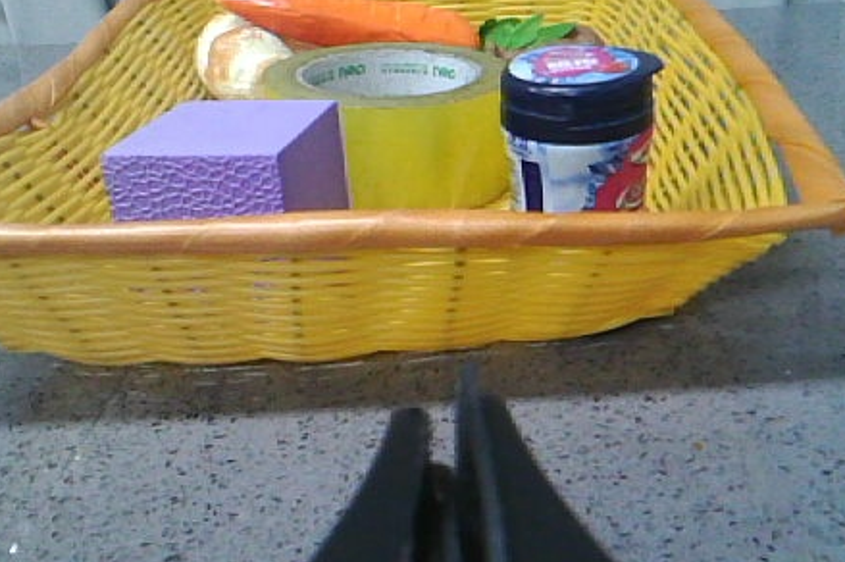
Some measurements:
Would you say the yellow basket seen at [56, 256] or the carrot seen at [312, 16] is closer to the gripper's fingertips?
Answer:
The yellow basket
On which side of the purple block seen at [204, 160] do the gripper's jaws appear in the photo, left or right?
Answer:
Right
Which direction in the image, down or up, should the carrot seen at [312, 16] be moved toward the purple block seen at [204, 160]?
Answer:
Down
